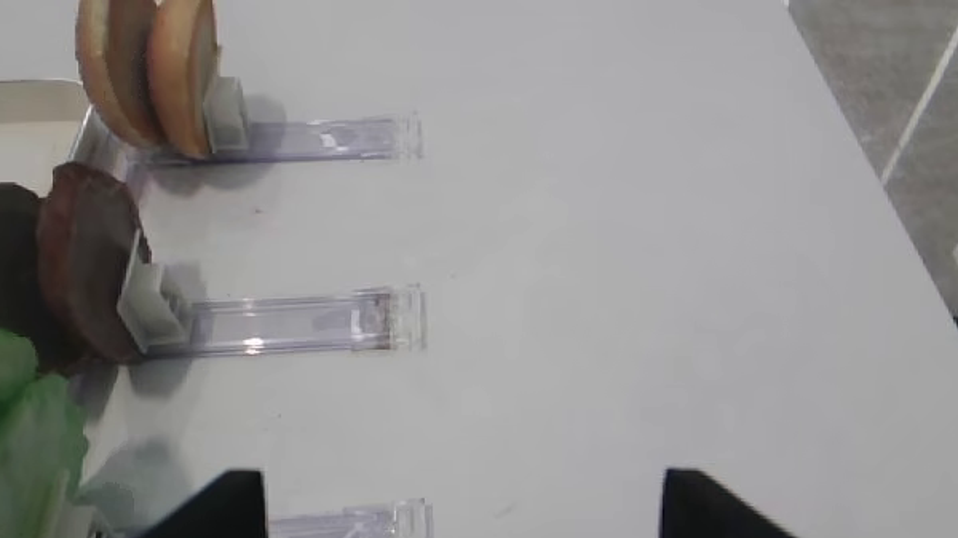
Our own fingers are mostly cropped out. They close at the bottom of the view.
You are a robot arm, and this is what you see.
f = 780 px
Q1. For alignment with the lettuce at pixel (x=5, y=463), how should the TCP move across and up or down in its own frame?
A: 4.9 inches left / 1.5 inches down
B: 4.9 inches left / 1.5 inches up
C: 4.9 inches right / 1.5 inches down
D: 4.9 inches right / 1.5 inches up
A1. A: 4.9 inches left / 1.5 inches down

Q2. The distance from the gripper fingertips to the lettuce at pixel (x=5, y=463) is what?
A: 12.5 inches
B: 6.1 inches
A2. B: 6.1 inches

